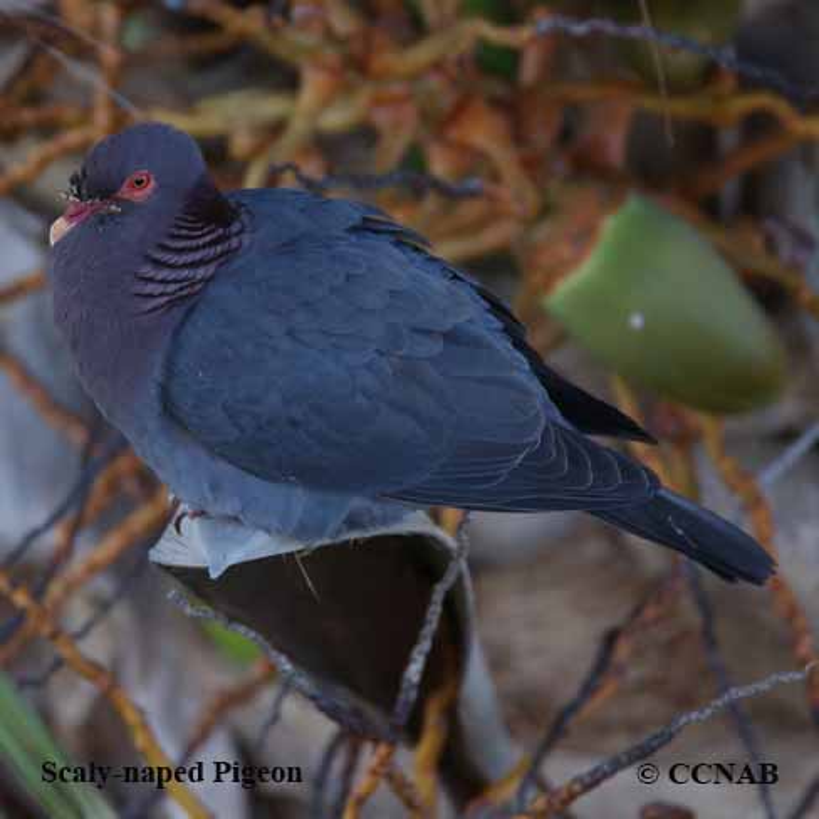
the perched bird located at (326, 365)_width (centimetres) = 16.6
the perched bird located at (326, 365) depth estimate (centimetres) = 83.5
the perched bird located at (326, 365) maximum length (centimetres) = 33.5
